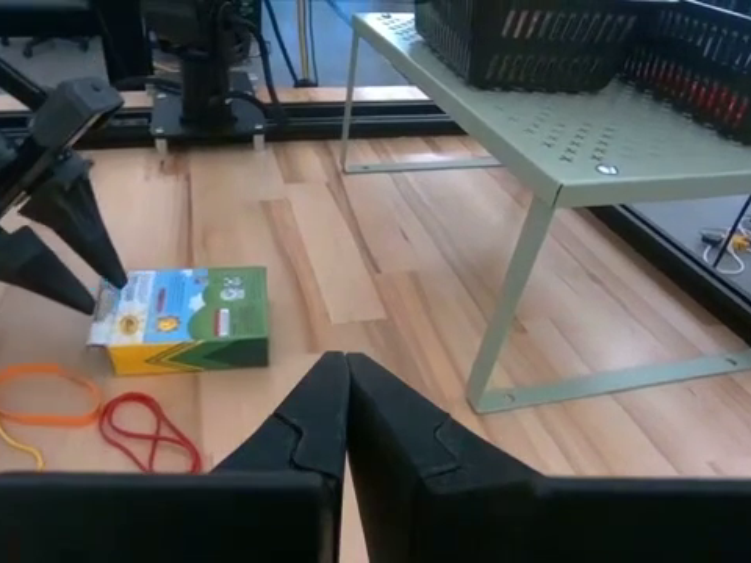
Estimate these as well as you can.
So how long's the box located at (180, 322)?
4.2 inches.
The box located at (180, 322) — depth?
12.3 inches.
